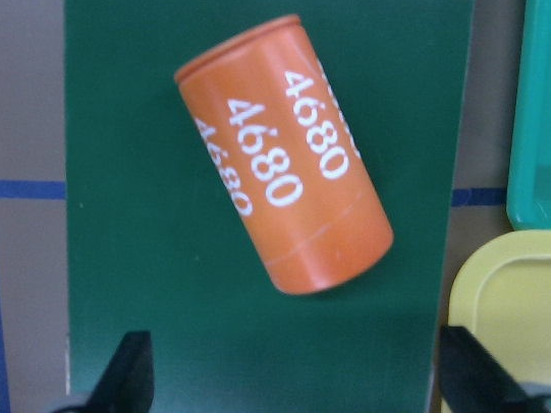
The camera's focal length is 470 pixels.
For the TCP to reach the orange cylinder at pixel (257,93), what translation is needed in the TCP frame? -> 0.5 inches to the left, 3.2 inches up, 0.2 inches back.
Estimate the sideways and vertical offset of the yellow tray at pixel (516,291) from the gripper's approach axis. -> 5.2 inches to the right, 0.9 inches down.
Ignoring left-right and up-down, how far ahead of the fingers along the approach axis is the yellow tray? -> 4.0 inches.
